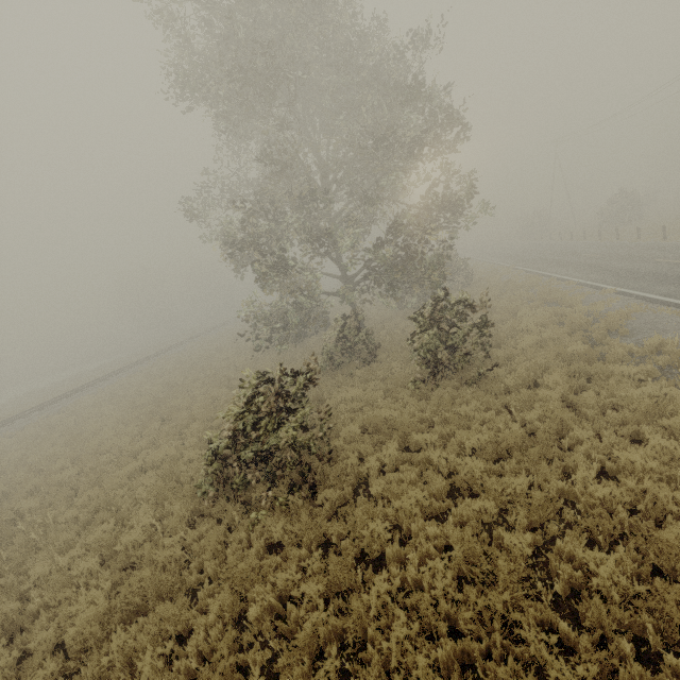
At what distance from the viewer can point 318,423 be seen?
11219 mm

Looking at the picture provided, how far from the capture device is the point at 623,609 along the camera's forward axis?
4.04 meters

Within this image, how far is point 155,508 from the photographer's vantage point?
914 cm

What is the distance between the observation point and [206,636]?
17.5ft

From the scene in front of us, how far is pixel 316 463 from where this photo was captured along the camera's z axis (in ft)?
27.6

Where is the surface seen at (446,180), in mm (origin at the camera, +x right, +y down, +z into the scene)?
(6051, -9061, 19266)

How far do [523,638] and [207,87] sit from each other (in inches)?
756

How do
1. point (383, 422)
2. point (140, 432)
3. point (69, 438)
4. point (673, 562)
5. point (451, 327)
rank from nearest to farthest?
point (673, 562) < point (383, 422) < point (451, 327) < point (140, 432) < point (69, 438)

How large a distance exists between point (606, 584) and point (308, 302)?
14.0 m

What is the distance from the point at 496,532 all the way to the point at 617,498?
1.93 m

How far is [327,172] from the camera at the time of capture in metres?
19.7

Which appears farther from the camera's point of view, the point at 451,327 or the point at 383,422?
the point at 451,327

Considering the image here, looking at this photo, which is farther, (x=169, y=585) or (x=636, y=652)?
(x=169, y=585)

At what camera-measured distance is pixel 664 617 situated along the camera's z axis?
3.78 metres

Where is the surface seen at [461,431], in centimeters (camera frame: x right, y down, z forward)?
(292, 220, 816)

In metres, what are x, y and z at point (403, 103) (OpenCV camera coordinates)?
(2.72, -10.17, 14.62)

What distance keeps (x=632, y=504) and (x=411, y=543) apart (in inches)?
144

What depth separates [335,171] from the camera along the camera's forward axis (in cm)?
1778

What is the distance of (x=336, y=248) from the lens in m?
16.7

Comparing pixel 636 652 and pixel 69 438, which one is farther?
pixel 69 438

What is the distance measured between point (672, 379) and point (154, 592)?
11917 millimetres

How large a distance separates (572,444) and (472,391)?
143 inches

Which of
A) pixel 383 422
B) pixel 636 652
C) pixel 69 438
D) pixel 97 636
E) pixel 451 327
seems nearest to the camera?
pixel 636 652
